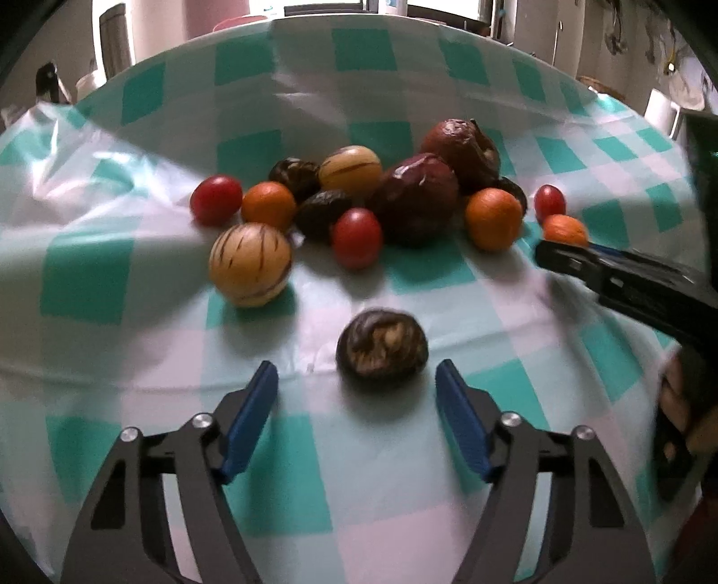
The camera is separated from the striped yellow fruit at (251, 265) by 12 centimeters.
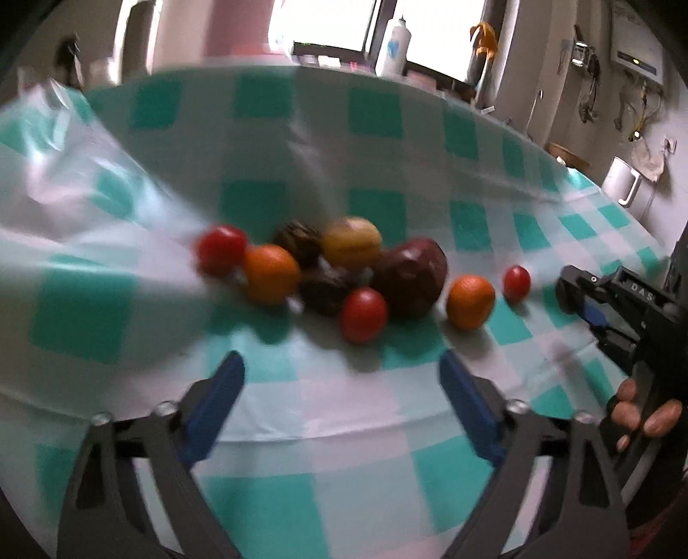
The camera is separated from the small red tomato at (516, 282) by 24 centimeters.
